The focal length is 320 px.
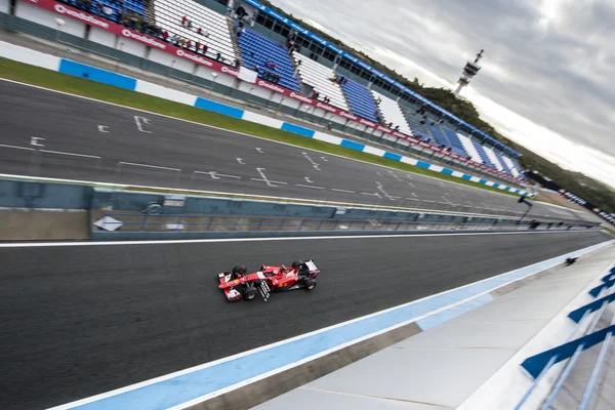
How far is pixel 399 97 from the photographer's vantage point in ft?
190

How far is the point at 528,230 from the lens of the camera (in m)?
40.0

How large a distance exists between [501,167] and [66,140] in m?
82.0

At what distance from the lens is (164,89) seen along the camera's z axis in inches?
953

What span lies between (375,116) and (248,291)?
42647 mm

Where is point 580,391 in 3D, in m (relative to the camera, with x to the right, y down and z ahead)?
(2.96, 2.02, 3.49)

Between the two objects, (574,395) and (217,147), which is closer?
(574,395)

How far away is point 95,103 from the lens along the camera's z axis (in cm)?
1906

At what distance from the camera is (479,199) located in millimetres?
45938

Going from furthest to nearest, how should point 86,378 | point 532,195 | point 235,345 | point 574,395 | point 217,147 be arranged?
point 532,195
point 217,147
point 235,345
point 86,378
point 574,395

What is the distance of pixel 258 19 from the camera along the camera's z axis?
40.5 m

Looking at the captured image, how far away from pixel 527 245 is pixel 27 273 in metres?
37.9

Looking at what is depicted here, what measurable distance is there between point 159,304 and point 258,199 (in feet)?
24.1

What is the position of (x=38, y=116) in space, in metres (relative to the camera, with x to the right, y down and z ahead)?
(-12.86, -4.24, 15.41)

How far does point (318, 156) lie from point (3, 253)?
929 inches

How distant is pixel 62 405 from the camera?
618 cm

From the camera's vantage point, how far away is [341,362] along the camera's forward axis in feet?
32.4

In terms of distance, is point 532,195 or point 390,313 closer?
point 390,313

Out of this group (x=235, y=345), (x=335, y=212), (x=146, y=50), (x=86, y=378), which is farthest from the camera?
(x=146, y=50)

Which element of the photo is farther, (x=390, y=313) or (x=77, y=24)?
(x=77, y=24)

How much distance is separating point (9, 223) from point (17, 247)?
1.07 meters

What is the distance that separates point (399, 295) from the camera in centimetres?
1455

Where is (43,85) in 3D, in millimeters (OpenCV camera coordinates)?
(-14783, -6688, 18062)
